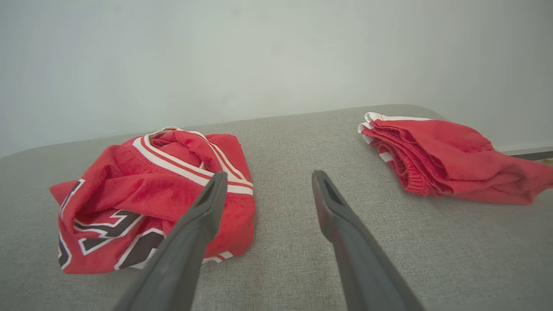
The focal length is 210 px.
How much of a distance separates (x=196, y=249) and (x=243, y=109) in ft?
1.830

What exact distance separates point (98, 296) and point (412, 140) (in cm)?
34.0

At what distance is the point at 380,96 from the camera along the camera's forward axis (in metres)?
0.573

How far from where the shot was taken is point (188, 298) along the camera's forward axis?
2.53 inches

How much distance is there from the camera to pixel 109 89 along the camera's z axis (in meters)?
0.547

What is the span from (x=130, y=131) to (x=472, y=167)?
760mm

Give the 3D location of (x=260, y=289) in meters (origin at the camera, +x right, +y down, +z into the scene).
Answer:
(-0.014, 0.097, 0.170)

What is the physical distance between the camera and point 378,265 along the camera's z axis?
6.2 cm

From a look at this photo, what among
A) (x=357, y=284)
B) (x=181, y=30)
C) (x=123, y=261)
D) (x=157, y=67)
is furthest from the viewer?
(x=157, y=67)

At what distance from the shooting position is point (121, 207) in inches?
5.74

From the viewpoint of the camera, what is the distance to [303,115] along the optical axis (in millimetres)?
437

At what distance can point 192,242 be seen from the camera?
71 mm

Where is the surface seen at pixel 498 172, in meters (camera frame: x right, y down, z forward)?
(0.208, 0.002, 0.190)

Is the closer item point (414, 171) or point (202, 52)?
point (414, 171)

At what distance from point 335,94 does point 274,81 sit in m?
0.167

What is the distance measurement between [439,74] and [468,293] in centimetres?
59.2

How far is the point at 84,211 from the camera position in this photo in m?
0.144

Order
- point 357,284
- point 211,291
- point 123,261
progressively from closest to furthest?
point 357,284, point 123,261, point 211,291

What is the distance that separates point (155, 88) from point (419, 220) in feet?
2.091

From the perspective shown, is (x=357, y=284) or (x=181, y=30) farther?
(x=181, y=30)

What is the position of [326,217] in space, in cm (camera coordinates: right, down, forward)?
(2.0, 1.9, 8.5)

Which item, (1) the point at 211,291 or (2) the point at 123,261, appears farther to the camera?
(1) the point at 211,291

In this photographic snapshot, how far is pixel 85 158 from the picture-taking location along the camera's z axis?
35.8 cm
